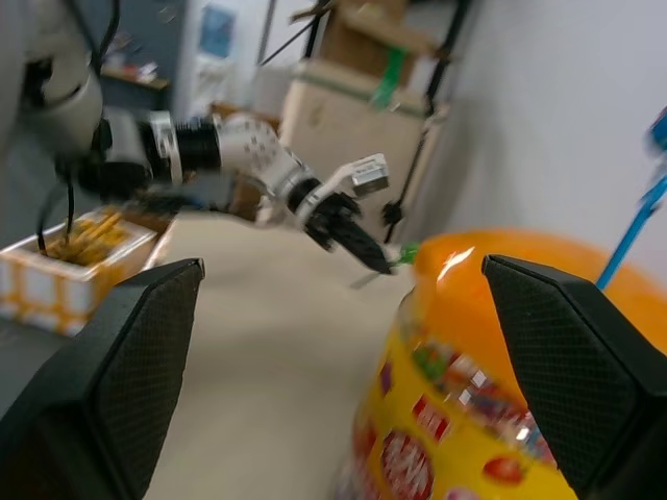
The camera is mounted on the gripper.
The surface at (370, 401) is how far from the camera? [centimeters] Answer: 23.4 centimeters
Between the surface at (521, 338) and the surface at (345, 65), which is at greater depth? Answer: the surface at (345, 65)
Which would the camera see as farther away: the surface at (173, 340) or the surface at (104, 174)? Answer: the surface at (104, 174)
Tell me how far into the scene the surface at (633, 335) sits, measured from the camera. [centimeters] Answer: 6.4 centimeters
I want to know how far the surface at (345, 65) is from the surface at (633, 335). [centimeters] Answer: 100.5 centimeters
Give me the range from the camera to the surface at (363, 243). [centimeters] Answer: 41.8 centimeters
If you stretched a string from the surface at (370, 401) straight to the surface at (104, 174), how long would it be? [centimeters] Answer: 30.7 centimeters
